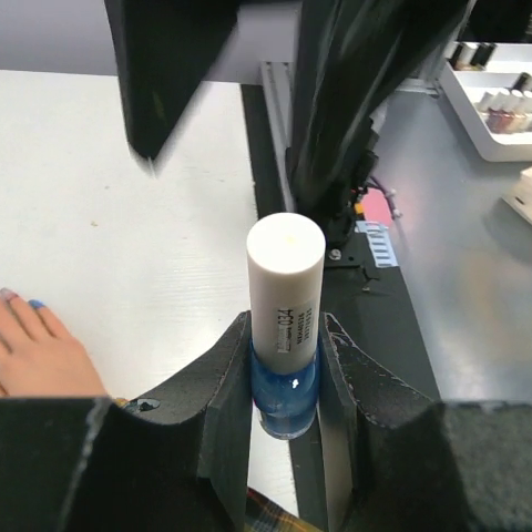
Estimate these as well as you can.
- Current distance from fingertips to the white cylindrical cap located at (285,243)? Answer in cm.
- 7.2 cm
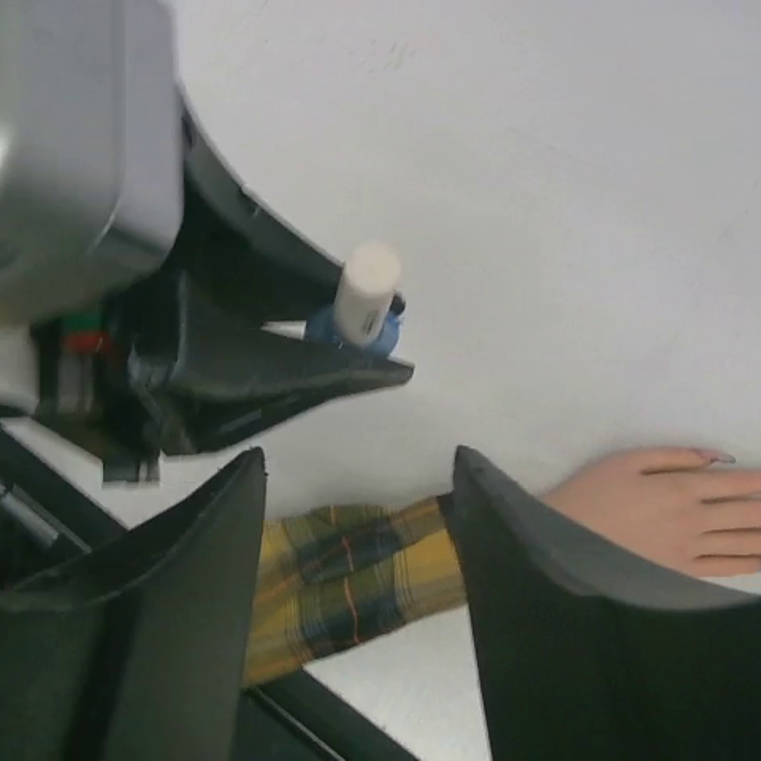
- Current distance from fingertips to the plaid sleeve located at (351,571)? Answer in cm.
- 28.3 cm
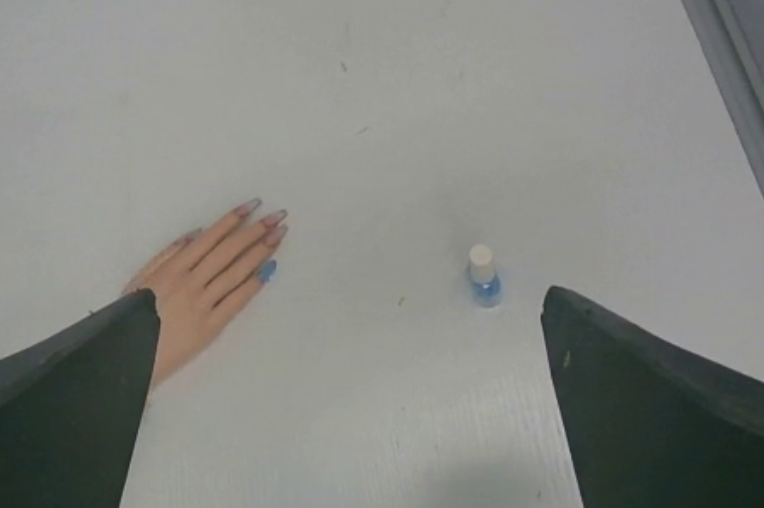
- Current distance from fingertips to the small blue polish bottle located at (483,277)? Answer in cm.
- 32.6 cm
